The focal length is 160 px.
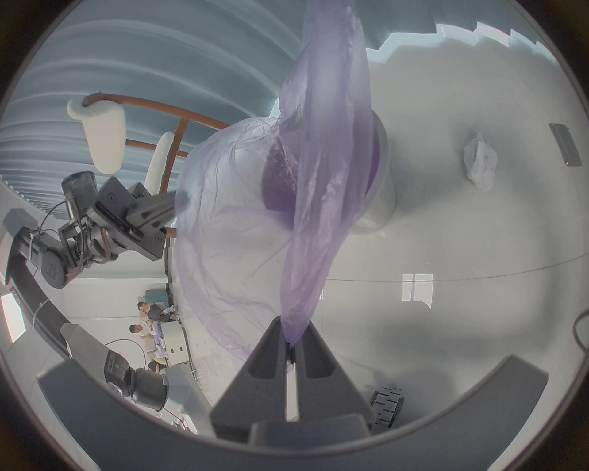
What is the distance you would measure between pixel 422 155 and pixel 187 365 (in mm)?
3268

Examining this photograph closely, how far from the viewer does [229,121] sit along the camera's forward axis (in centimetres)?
65.6

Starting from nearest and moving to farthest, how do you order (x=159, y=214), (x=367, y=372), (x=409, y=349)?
1. (x=159, y=214)
2. (x=409, y=349)
3. (x=367, y=372)

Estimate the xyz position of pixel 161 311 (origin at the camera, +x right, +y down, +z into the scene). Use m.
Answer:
(-2.407, 1.359, 2.199)

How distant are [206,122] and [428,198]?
2.200 feet

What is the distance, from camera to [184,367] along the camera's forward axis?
167.7 centimetres

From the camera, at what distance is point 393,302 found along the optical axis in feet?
1.045

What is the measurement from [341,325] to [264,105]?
0.920m

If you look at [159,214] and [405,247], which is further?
[405,247]

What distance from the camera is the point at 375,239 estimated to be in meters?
0.365

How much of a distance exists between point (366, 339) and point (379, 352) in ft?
0.166

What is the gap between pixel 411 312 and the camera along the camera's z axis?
0.287 metres

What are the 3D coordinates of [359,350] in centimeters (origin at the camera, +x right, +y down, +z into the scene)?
(18.1, 31.3, 35.9)

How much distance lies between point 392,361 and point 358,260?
28.5 cm

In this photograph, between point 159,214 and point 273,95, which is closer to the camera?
point 159,214

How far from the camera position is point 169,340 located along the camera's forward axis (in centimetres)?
164.7

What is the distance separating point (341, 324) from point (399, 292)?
187mm

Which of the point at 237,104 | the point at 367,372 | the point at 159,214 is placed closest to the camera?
the point at 159,214

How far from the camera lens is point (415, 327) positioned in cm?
27.5

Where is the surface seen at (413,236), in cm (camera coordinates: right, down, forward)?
(26.9, -0.1, 30.3)

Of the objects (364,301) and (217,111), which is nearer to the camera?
(364,301)

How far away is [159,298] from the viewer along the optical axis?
8.032 feet

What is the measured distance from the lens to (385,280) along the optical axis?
33.8 centimetres
